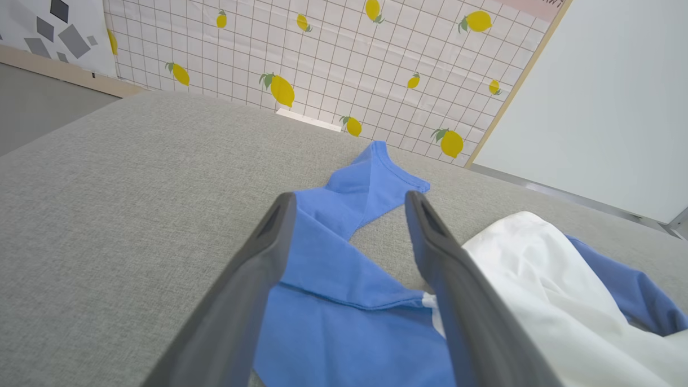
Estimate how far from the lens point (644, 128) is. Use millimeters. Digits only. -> 974
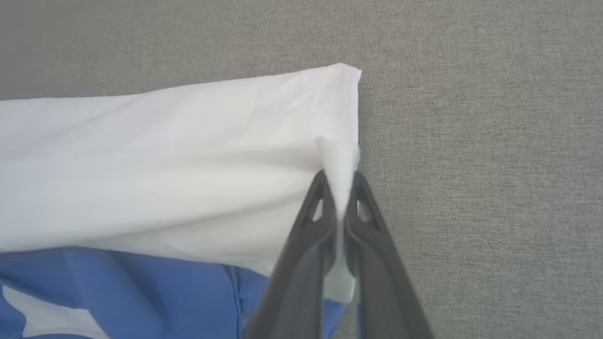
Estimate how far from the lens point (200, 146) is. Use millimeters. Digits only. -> 183
